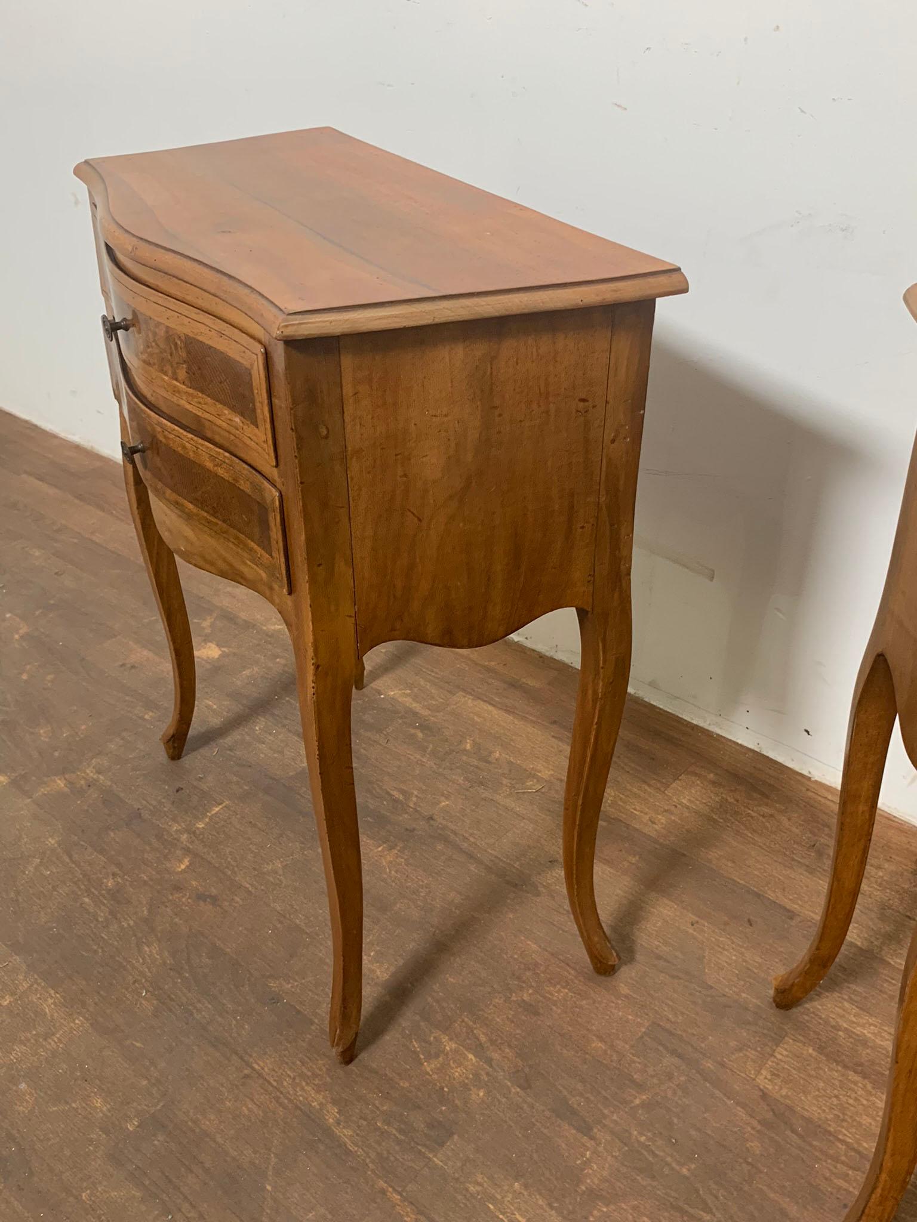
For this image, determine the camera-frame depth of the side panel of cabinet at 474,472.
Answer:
148 centimeters
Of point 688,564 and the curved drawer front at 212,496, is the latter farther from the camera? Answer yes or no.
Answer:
No
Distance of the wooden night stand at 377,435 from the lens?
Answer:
143 centimeters
